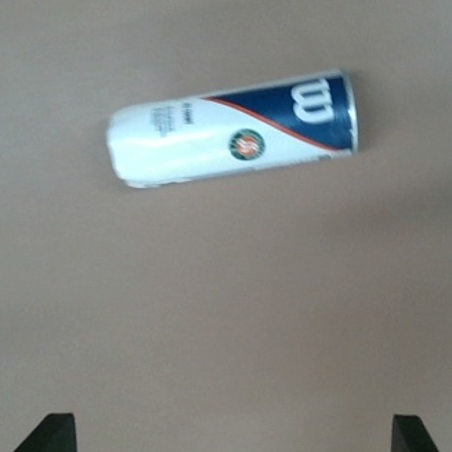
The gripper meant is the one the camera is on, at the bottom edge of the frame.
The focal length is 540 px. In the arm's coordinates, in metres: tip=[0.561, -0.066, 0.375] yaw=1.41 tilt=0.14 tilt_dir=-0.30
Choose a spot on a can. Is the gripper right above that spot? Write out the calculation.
Can: at (289, 120)
Where the gripper would land: (265, 219)
Error right in the picture ~ 0.024 m
Error up in the picture ~ 0.096 m
Picture right, in the arm's axes = (cos(yaw), sin(yaw)) = (cos(1.41), sin(1.41)) = (0.160, 0.987)
Picture up, in the arm's axes = (-sin(yaw), cos(yaw)) = (-0.987, 0.160)
Move = error right * picture right + error up * picture up = 0.024 * (0.160, 0.987) + 0.096 * (-0.987, 0.160) = (-0.091, 0.039) m
New position = tip + move = (0.561, -0.066) + (-0.091, 0.039) = (0.470, -0.027) m
Length of the move = sqrt((-0.091)**2 + 0.039**2) = 0.099 m
Lined up (within 0.02 m)? 0.099 >= 0.02, so no
